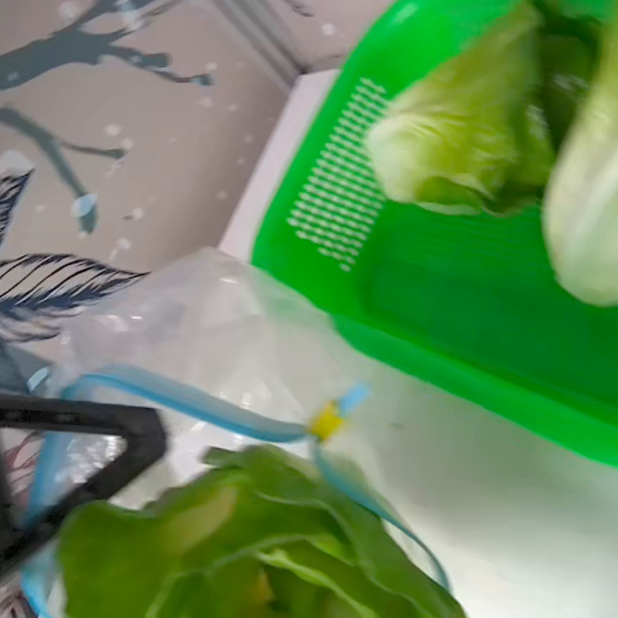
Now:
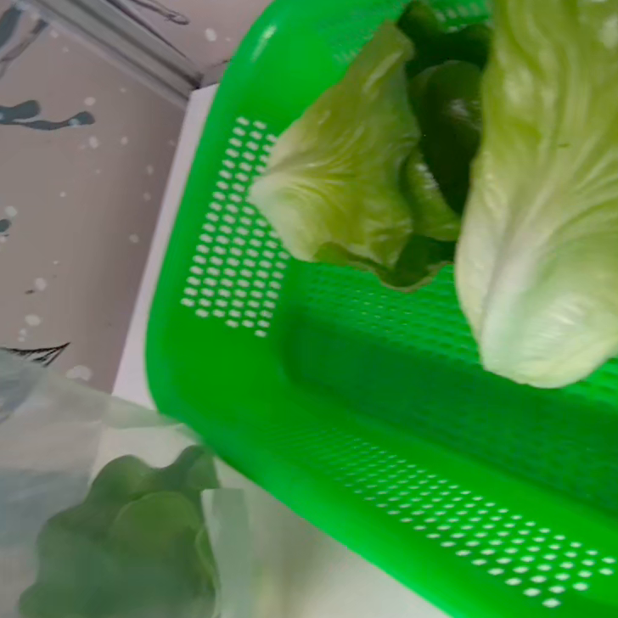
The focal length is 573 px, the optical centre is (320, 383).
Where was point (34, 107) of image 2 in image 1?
[166, 59]
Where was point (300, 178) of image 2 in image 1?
[423, 118]
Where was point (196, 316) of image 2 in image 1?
[296, 236]
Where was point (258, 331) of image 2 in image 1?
[343, 265]
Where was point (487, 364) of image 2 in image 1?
[562, 277]
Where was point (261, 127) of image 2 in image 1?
[379, 90]
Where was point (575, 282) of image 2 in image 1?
out of view
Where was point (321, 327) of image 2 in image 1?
[401, 268]
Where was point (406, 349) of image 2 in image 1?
[479, 287]
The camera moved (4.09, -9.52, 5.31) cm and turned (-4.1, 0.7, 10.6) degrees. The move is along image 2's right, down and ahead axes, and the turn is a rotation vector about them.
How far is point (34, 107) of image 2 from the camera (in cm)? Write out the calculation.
Same point in image 1: (166, 59)
Lens distortion: small, but non-square pixels can throw off triangulation
Depth by eye ≈ 59.5 cm
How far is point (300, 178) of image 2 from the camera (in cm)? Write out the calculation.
Same point in image 1: (423, 118)
Lens distortion: small, but non-square pixels can throw off triangulation
Depth by eye ≈ 31.9 cm
